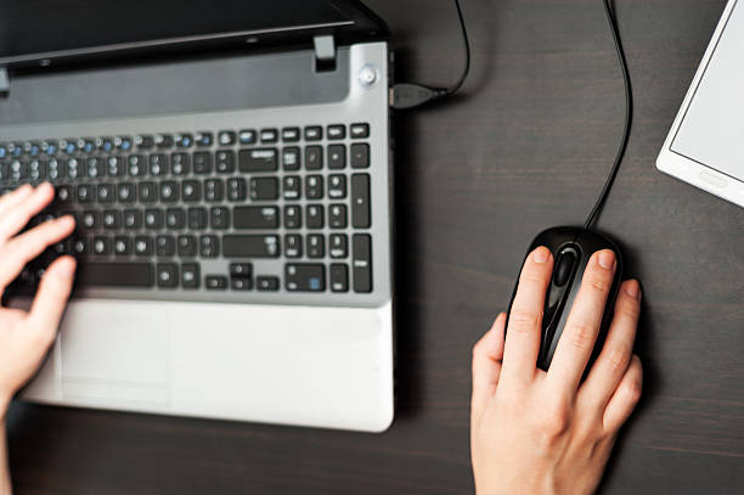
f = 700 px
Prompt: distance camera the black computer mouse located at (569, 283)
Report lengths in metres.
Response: 0.456 m

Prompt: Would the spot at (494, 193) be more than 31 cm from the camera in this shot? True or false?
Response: true

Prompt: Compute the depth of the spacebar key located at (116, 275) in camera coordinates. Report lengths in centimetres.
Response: 53.9 cm

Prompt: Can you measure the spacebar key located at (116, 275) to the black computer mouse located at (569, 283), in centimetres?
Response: 33.4 cm

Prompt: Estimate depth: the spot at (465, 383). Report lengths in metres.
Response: 0.510 m

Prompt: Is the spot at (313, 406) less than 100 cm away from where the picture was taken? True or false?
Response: true

